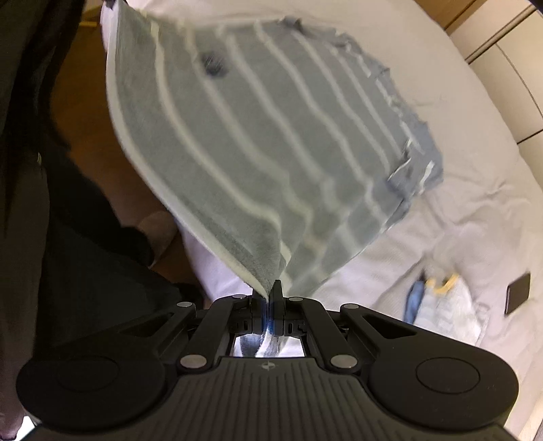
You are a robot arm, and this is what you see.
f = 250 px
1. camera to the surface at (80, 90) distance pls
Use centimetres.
Maybe 95 centimetres.
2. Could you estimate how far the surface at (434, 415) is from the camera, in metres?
About 0.03 metres.
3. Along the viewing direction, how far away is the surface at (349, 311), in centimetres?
9 centimetres, roughly.
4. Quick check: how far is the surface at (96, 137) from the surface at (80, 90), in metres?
About 0.39 metres apart.
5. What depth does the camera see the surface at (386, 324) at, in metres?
The camera is 0.08 metres from the surface at (386, 324).
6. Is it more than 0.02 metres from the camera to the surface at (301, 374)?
yes
